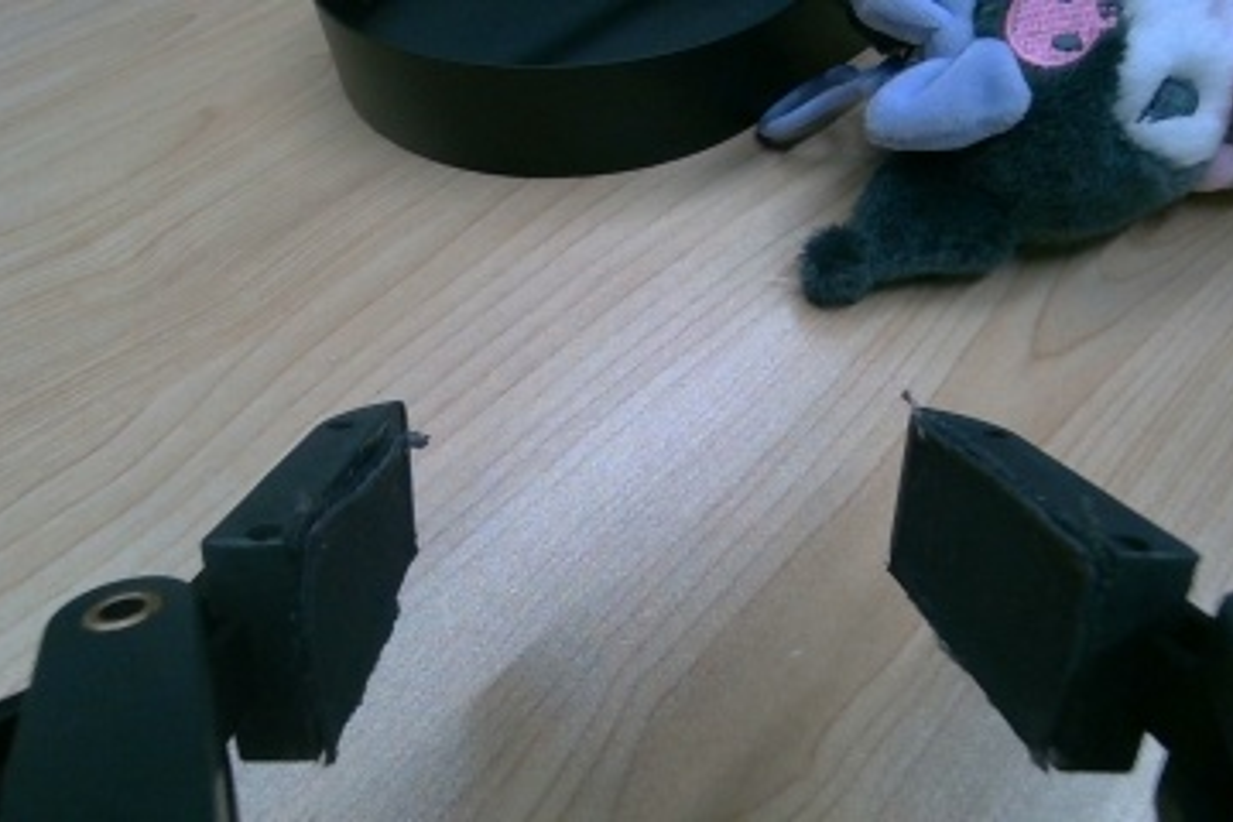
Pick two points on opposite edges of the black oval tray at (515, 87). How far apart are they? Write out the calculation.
True span ≈ 12.3 cm
Opposite edges: (344, 87), (789, 87)
Apparent span = 789 − 344 = 445 px
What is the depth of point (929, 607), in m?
0.088
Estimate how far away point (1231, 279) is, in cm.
16.1
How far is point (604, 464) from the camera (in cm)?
14.4
